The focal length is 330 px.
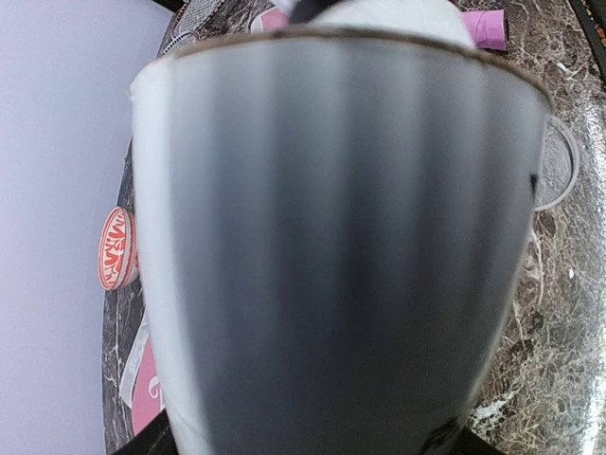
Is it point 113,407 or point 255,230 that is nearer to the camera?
point 255,230

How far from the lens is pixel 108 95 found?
577mm

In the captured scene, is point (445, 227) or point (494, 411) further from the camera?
point (494, 411)

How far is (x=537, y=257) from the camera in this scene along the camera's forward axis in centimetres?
14.7

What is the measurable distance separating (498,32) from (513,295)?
16.1 centimetres

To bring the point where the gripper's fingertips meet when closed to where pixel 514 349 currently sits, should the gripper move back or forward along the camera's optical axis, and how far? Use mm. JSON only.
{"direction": "forward", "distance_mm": 53}

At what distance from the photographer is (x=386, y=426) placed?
2.05 inches

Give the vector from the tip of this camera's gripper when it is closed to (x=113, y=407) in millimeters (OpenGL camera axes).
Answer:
(-333, -269, -373)

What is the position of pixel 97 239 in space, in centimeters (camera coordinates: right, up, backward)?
(-39.1, -2.1, -56.1)

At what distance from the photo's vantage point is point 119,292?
0.489 meters

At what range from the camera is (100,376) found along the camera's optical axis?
21.04 inches

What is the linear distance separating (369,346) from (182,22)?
0.743 meters

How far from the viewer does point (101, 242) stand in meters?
0.425

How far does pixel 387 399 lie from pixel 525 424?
0.521ft

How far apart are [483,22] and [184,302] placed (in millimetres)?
229

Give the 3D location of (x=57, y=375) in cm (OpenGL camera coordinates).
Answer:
(-45.9, -28.4, -46.6)

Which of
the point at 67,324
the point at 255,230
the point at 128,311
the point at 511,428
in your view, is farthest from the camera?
the point at 67,324

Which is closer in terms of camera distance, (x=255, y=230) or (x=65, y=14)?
(x=255, y=230)

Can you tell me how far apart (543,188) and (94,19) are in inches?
33.05

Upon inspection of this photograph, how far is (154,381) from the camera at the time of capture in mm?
340

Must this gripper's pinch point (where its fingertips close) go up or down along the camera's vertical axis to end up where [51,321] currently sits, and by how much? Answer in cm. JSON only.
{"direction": "down", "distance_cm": 12.1}

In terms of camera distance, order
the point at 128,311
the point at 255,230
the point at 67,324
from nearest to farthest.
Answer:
1. the point at 255,230
2. the point at 128,311
3. the point at 67,324

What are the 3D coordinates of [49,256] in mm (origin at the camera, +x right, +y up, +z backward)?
(-456, -51, -484)

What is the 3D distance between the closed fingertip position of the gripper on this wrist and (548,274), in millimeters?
149

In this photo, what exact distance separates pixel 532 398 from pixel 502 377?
24 mm

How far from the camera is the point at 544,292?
0.140m

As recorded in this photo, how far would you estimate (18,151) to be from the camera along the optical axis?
1.434 ft
